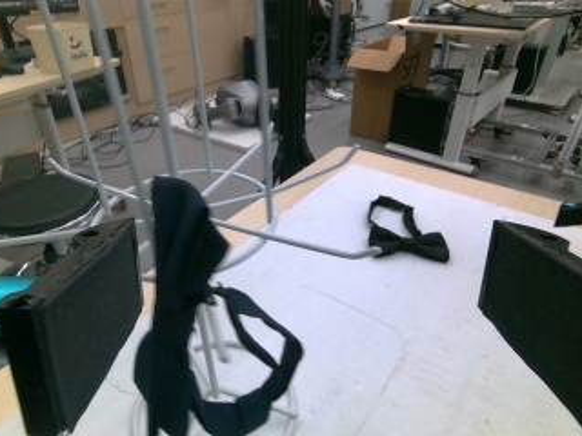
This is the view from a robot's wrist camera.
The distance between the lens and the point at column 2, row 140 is 1.52 m.
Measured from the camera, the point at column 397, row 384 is 0.36 m away.
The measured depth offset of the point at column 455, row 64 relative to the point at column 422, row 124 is 1.56 m.
